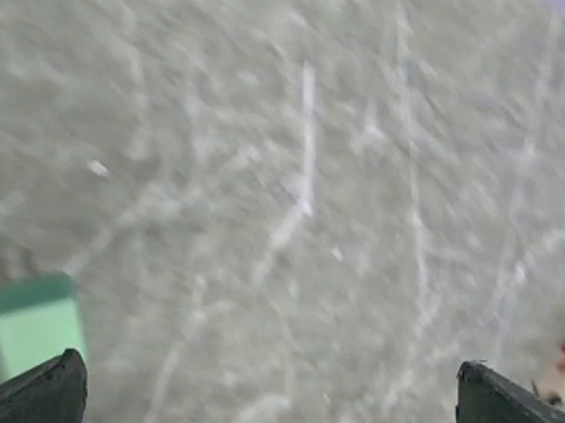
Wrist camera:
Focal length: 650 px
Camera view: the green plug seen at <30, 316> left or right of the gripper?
left

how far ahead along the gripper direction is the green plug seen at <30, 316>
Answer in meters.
0.098 meters

